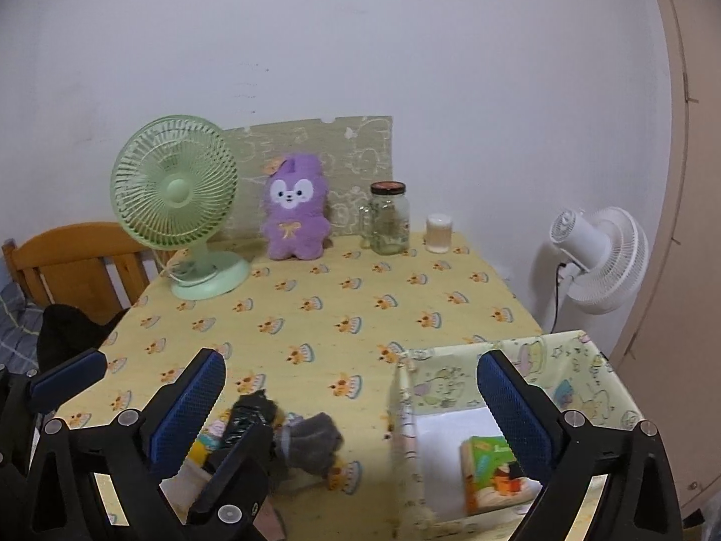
Suppose a robot must pull the white fan seen at (606, 248), not push it, so it ends up further off-centre in the image. Which side of the white fan seen at (606, 248) should the gripper hold, right or left? Answer: right
To push the green desk fan seen at (173, 178) away from the white fan seen at (606, 248), should I put my hand on the right or left side of the green desk fan seen at (173, 178), as seen from the camera? Answer: right
Would sliding the green desk fan seen at (173, 178) a little rightward in the image bring it nearer to the purple plush? Answer: yes
